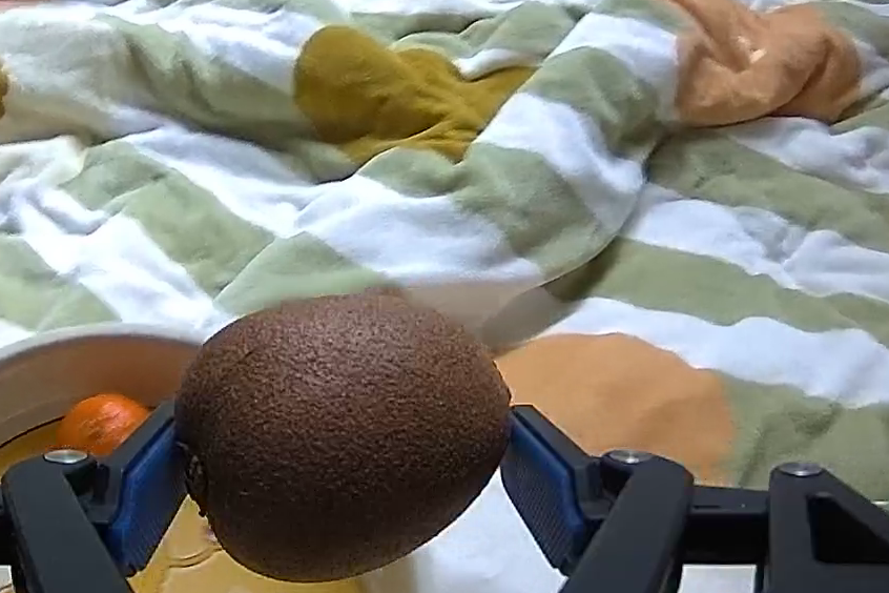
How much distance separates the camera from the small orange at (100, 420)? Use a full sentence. Relative to the camera, the small orange at (100, 420) sits at a depth of 22.8 centimetres.
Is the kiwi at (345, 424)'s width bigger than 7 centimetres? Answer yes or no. no
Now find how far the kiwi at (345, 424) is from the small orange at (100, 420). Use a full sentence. The vector from the small orange at (100, 420) to the kiwi at (345, 424) has a length of 14.3 centimetres.
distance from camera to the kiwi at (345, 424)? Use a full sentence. From the lens, the kiwi at (345, 424) is about 10.9 centimetres away.
